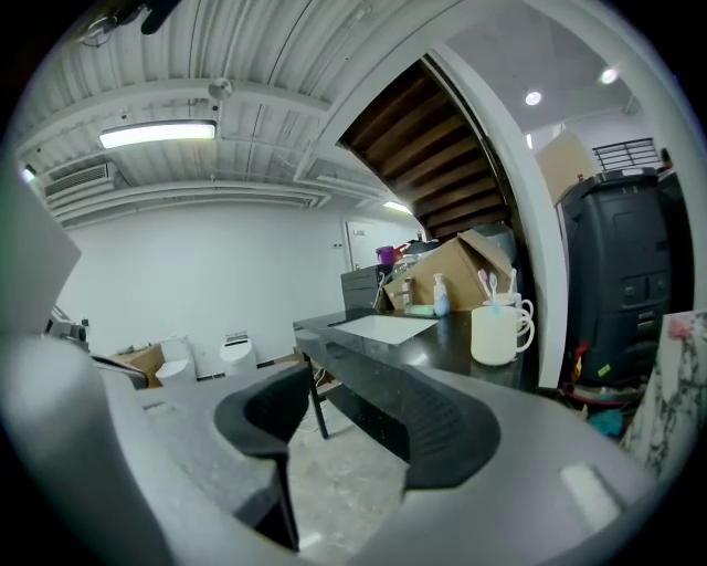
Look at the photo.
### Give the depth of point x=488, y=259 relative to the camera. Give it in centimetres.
50.2

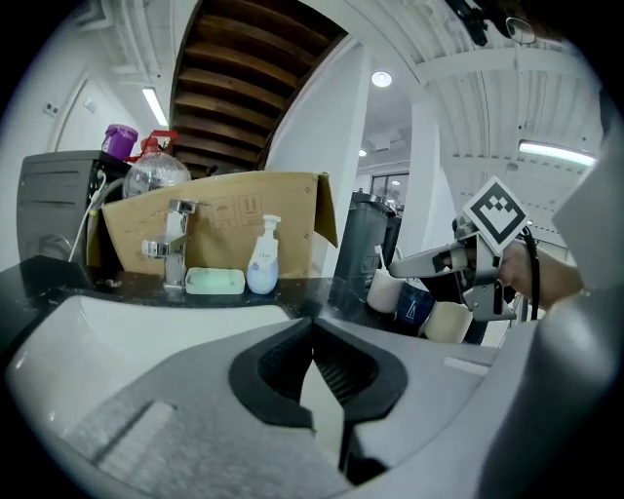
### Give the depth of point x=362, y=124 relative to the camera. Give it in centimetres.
71.1

